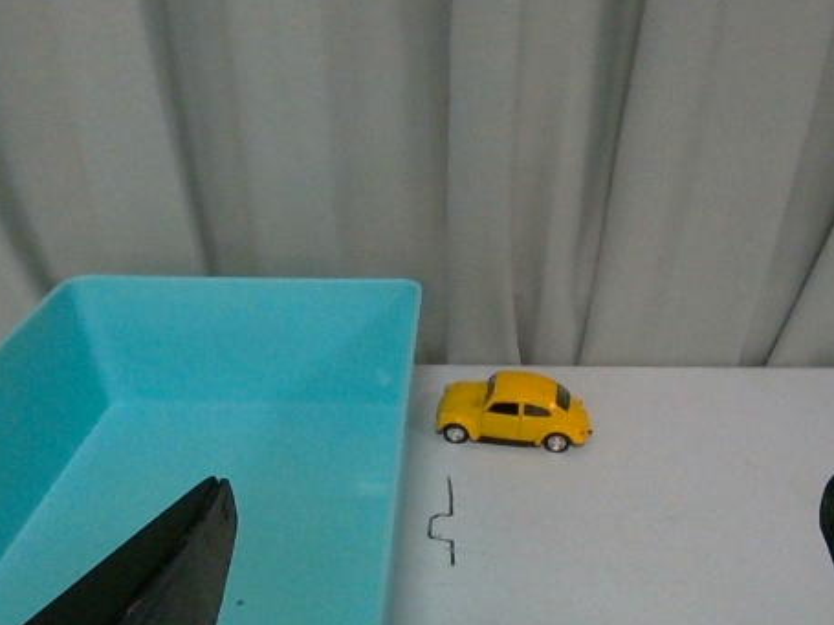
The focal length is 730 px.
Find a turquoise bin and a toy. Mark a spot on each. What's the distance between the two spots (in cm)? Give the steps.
Turquoise bin: pixel (136, 387), depth ≈ 53.6 cm
Toy: pixel (519, 405), depth ≈ 48.8 cm
Gap in the image plane ≈ 27.7 cm
Depth gap = 53.6 - 48.8 = 4.8 cm
Straight-line distance = sqrt(gap in the image plane^2 + depth gap^2) = sqrt(27.7^2 + 4.8^2) = 28.1 cm
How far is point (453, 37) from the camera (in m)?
0.438
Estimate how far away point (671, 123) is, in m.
0.471
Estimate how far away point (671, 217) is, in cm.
51.0
